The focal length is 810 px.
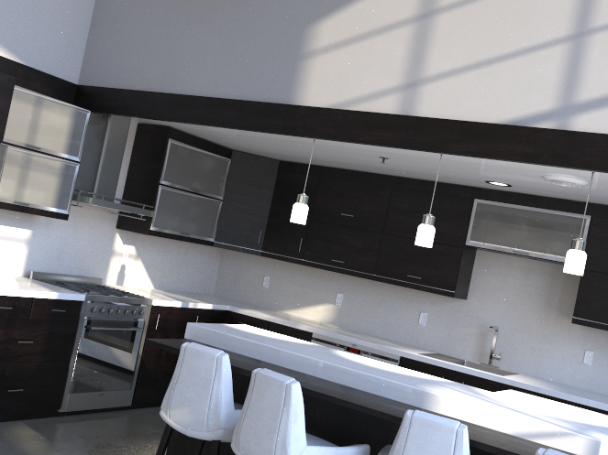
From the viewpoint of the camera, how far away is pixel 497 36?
4583mm

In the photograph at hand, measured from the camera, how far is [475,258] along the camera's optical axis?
6878mm

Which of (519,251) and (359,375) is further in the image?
(519,251)

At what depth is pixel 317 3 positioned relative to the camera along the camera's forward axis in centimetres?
519

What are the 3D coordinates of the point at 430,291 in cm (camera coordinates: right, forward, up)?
(103, 669, -52)

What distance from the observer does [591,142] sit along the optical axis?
424cm

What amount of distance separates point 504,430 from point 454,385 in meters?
0.61

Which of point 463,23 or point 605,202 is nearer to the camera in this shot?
point 463,23

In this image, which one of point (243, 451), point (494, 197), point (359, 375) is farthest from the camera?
point (494, 197)

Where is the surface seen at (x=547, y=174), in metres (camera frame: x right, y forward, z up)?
(1.54, 5.22, 0.34)

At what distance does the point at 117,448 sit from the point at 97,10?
3.25 metres

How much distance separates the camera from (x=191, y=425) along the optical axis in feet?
12.8

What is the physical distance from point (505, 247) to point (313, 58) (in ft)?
7.65

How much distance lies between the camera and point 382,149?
557 centimetres

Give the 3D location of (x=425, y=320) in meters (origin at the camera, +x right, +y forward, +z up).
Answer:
(1.04, 7.02, -0.80)

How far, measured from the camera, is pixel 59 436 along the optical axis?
5215 millimetres

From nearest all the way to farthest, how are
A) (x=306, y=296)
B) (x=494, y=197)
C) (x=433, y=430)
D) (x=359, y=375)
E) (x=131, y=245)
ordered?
(x=433, y=430), (x=359, y=375), (x=494, y=197), (x=131, y=245), (x=306, y=296)

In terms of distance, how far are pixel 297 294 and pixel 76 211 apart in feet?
7.52

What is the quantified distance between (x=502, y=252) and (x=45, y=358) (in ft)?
11.6

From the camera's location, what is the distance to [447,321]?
6.92 metres

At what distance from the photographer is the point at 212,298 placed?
24.8 ft

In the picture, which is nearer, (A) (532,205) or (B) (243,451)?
(B) (243,451)

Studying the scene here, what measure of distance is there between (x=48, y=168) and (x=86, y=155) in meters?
0.62
